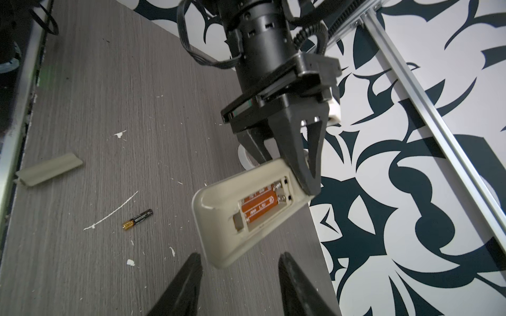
Prompt: Which of the two gets the larger horizontal pixel coordinate, the remote or the battery located at (x=137, y=218)? Answer in JSON.
Response: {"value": "the remote"}

Prompt: To make the remote bump the battery located at (x=137, y=218) by a sideways shove, should the shove go rightward or leftward, as the camera sees it? Answer in JSON.
Response: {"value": "leftward"}

Prompt: Judging sizes from this photo as if everything were the same distance away, would you underestimate or overestimate the size of the strip relative to the remote? Answer in JSON.
Response: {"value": "underestimate"}

Prompt: If you ran a tape measure from the lens to each object, which of the remote or the strip would give the smaller reading? Answer in JSON.
Response: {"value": "the remote"}

